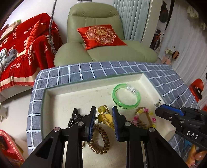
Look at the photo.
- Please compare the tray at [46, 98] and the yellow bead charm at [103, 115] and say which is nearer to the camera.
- The yellow bead charm.
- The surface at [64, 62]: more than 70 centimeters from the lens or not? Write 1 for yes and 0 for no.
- 0
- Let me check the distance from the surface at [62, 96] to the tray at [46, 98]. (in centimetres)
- 4.3 centimeters.
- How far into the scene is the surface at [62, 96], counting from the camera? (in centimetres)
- 18.4 centimeters.
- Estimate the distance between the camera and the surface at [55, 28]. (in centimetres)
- 74.8 centimeters.
